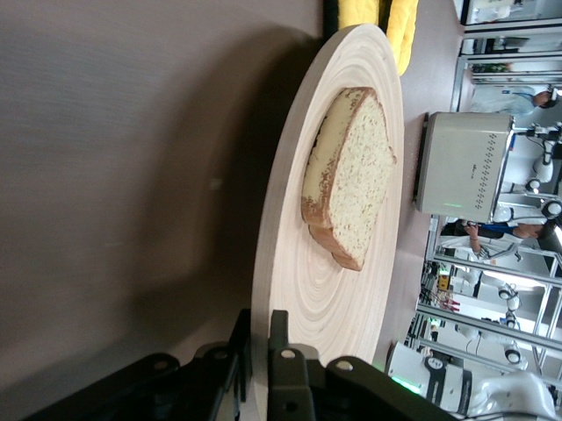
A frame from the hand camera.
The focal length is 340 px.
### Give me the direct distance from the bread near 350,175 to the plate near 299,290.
roughly 7 cm

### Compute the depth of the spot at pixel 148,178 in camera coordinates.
roughly 13 cm

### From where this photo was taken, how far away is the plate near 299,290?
roughly 19 cm

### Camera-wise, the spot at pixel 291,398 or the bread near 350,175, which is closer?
the spot at pixel 291,398

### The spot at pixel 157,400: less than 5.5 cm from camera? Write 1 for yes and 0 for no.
0

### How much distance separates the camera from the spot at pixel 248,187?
roughly 19 cm

